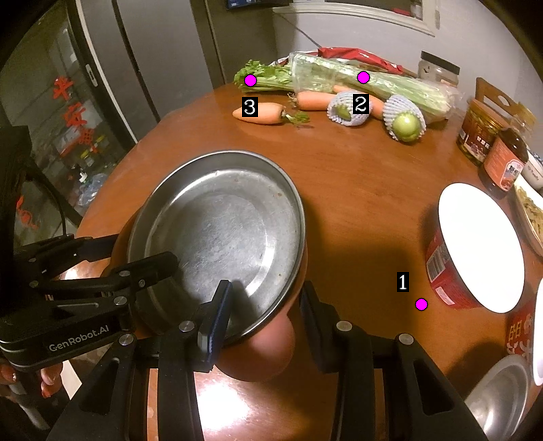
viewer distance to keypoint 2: 0.226 m
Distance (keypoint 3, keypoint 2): 0.208 m
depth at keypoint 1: 0.123 m
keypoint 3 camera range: 0.319 m
